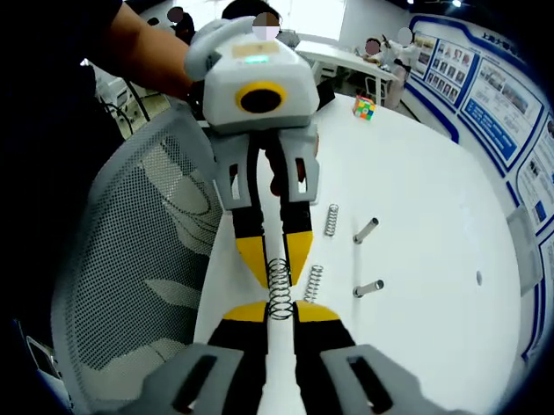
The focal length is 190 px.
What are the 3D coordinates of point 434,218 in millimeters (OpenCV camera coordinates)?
(346, 20, 299)

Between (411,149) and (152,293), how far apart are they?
69.0cm

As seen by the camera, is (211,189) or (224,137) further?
(211,189)

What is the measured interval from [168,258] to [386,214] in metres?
0.364

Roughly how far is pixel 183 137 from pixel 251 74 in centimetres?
20.0

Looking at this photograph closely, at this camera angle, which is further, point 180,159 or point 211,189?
point 211,189

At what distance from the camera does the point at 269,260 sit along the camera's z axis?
0.799ft

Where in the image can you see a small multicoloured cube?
(365,107)

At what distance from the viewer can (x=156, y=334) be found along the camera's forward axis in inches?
6.39

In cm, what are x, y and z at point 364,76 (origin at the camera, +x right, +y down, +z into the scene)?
(103.7, -161.0, 164.9)

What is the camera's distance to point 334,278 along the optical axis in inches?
9.13

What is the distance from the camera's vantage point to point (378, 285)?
17.2 cm

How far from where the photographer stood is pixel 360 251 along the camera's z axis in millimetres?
254

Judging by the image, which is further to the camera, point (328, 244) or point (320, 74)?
point (320, 74)

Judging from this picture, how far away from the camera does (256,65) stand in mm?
72

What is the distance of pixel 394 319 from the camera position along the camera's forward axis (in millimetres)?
194

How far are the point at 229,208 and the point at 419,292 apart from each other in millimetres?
313

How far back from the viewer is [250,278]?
0.749 feet
